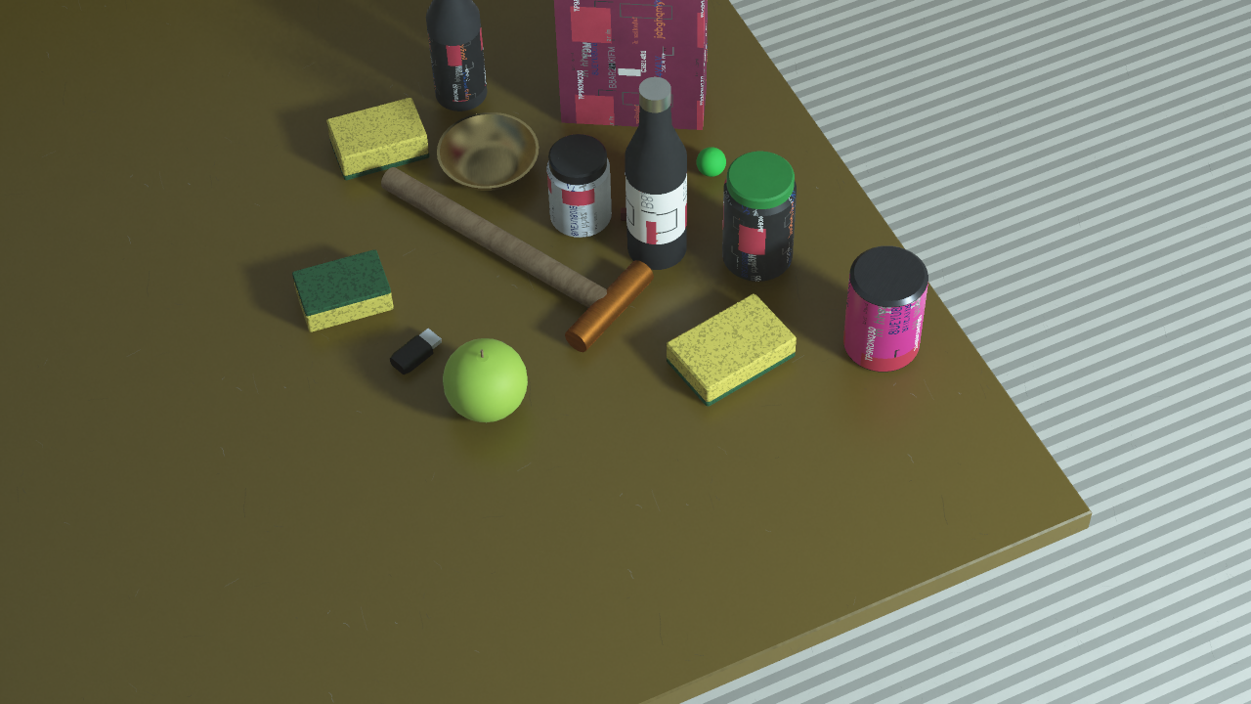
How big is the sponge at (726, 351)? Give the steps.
Physical span ≈ 11.4 cm
Opposite edges: (681, 378), (780, 320)
Span in the image = √((780 − 681)² + (378 − 320)²) = 115 px
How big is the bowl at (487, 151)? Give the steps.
Physical span ≈ 10.4 cm
Opposite edges: (437, 151), (538, 151)
Span in the image = 538 − 437 = 101 px
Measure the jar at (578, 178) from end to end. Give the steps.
Physical span ≈ 10.6 cm
Opposite edges: (576, 134), (582, 236)
Span in the image = √((582 − 576)² + (236 − 134)²) = 102 px
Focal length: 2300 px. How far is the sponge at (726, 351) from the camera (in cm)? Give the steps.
Depth = focal length × physical span / span in the image = 2300 × 11.4 / 115 = 228.0 cm
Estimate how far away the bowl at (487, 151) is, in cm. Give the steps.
Depth = focal length × physical span / span in the image = 2300 × 10.4 / 101 = 236.8 cm
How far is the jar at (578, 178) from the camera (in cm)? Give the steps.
Depth = focal length × physical span / span in the image = 2300 × 10.6 / 102 = 239.0 cm
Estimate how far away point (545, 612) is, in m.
2.072
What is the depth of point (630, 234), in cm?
228.7
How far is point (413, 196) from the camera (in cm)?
234.5
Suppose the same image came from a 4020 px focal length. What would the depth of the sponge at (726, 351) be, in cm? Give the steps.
Depth = focal length × physical span / span in the image = 4020 × 11.4 / 115 = 398.5 cm
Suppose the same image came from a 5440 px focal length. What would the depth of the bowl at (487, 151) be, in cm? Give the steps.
Depth = focal length × physical span / span in the image = 5440 × 10.4 / 101 = 560.2 cm
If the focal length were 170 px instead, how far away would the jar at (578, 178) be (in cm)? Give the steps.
Depth = focal length × physical span / span in the image = 170 × 10.6 / 102 = 17.7 cm
